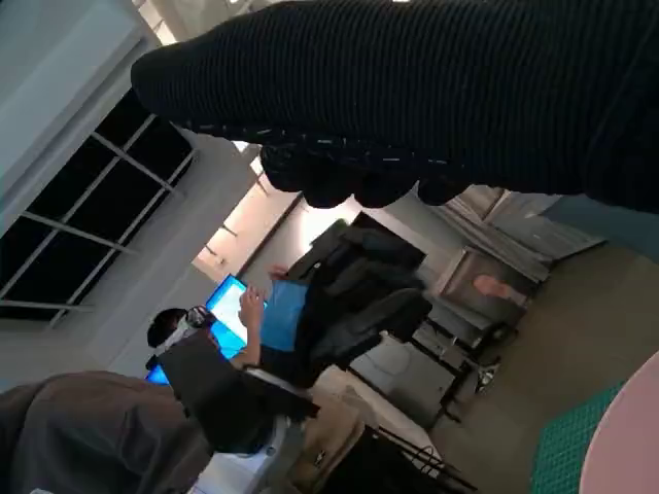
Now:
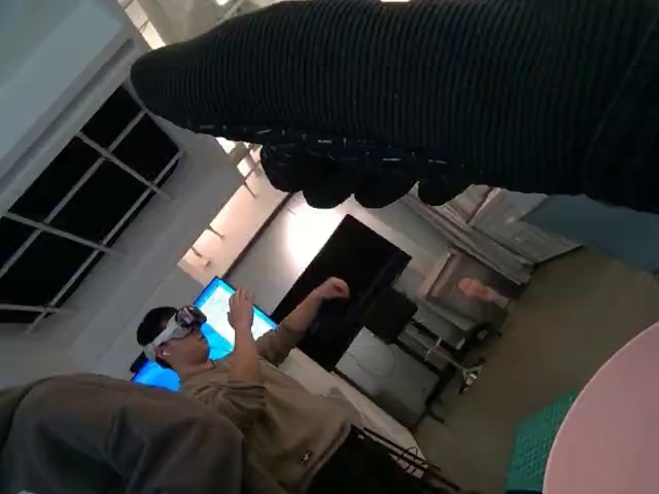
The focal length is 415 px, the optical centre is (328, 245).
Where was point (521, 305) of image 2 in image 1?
[539, 303]
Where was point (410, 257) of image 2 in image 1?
[424, 255]
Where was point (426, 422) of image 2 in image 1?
[442, 421]
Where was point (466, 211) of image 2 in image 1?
[482, 207]
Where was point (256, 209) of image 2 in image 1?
[270, 207]
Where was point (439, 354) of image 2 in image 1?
[454, 353]
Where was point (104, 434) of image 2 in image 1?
[115, 433]
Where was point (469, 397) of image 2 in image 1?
[485, 397]
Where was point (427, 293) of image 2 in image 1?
[442, 291]
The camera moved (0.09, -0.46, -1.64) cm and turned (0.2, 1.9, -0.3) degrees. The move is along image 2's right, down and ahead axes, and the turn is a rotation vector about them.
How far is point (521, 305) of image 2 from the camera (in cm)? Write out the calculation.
In image 1: (539, 303)
Lens distortion: small
Without the rotation = (539, 303) rotated by (-0.2, -1.9, 0.3) degrees = (522, 305)
Parallax in x = 522 - 521 = 1 px, too small to triangulate
Estimated depth ≈ 321.0 cm
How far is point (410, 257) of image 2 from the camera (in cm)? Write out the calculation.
In image 1: (424, 255)
Lens distortion: small
Without the rotation = (424, 255) rotated by (-0.2, -1.9, 0.3) degrees = (410, 257)
Parallax in x = 410 - 410 = 0 px, too small to triangulate
Estimated depth ≈ 356.9 cm
